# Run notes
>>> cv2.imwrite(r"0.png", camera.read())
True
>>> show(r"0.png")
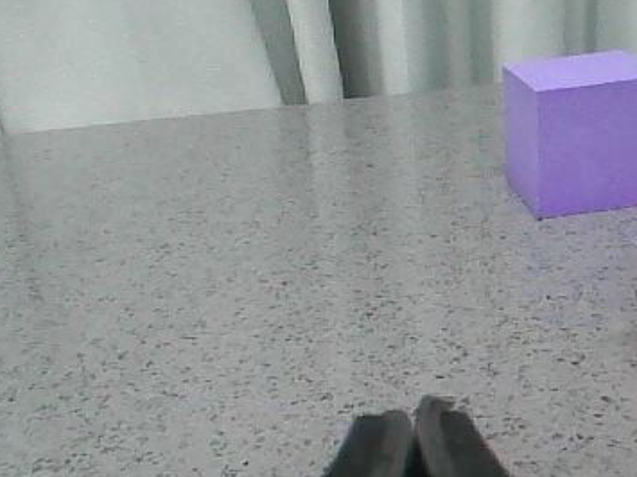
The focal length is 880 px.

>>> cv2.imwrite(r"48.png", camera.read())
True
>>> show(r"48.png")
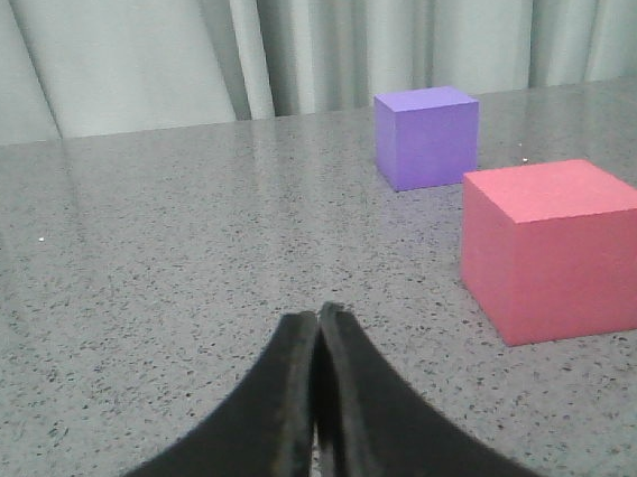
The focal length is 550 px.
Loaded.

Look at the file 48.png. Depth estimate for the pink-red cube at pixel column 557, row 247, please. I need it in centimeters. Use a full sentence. The pink-red cube at pixel column 557, row 247 is at a depth of 21.8 cm.
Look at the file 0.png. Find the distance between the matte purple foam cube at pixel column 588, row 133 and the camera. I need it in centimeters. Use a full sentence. The distance between the camera and the matte purple foam cube at pixel column 588, row 133 comes out to 37.9 cm.
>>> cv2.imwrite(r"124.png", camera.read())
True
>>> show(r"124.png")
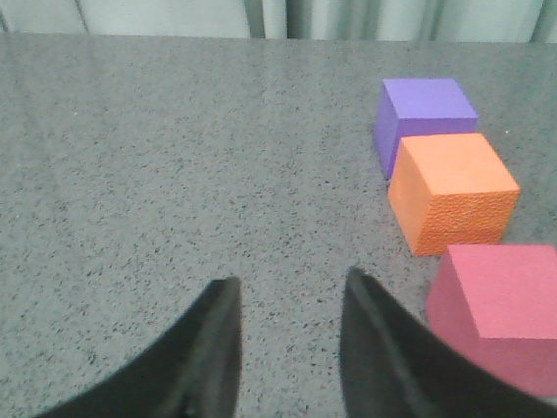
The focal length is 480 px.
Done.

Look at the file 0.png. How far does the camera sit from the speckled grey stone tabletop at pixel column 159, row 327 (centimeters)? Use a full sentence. The photo places the speckled grey stone tabletop at pixel column 159, row 327 at a depth of 34.4 cm.
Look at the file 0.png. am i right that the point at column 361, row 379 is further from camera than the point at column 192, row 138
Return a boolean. false
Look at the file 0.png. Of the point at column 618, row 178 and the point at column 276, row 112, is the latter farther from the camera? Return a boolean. true
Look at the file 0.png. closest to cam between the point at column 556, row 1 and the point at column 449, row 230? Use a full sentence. When the point at column 556, row 1 and the point at column 449, row 230 are compared by distance to the camera, the closer is the point at column 449, row 230.
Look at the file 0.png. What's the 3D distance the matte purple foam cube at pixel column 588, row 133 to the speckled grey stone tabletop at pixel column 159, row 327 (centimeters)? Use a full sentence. A straight line from the matte purple foam cube at pixel column 588, row 133 to the speckled grey stone tabletop at pixel column 159, row 327 would be 19.9 cm long.
